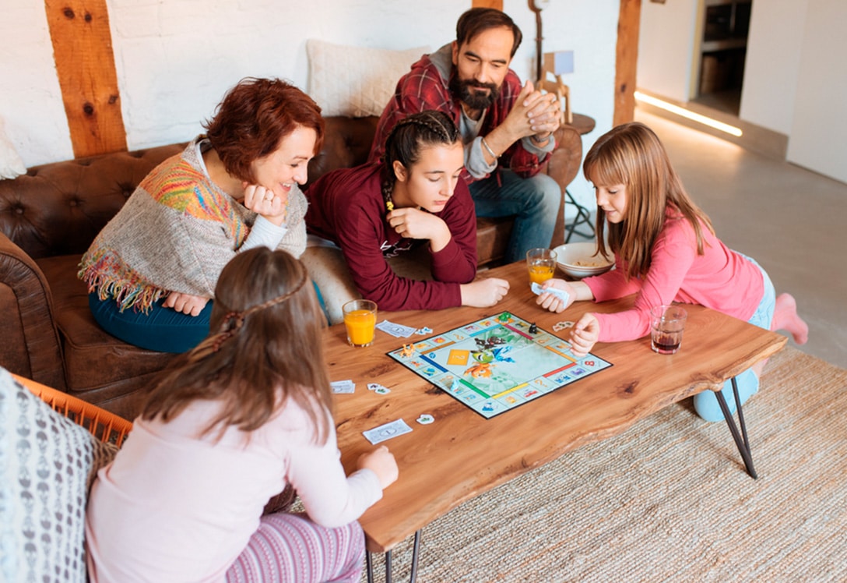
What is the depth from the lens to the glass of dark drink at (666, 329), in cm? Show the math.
Edge pixels: (669, 304), (669, 354)
Real span parallel to the image plane: about 12.4 cm
Span in the image = 354 - 304 = 50 px
Focal length: about 760 px
Distance from the camera = focal length * real span / span in the image = 760 * 12.4 / 50 = 188.5 cm
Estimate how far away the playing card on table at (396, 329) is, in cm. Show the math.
Edge pixels: (376, 324), (412, 334)
Real span parallel to the image plane: about 10.4 cm
Span in the image = sqrt((412 - 376)^2 + (334 - 324)^2) = 37 px
Distance from the camera = focal length * real span / span in the image = 760 * 10.4 / 37 = 213.6 cm
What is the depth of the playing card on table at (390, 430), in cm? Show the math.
Edge pixels: (366, 439), (407, 424)
Real span parallel to the image plane: about 9.4 cm
Span in the image = sqrt((407 - 366)^2 + (439 - 424)^2) = 44 px
Distance from the camera = focal length * real span / span in the image = 760 * 9.4 / 44 = 162.4 cm
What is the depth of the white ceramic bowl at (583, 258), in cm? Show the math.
Edge pixels: (559, 269), (612, 258)
Real span parallel to the image plane: about 17.5 cm
Span in the image = sqrt((612 - 559)^2 + (269 - 258)^2) = 54 px
Distance from the camera = focal length * real span / span in the image = 760 * 17.5 / 54 = 246.3 cm
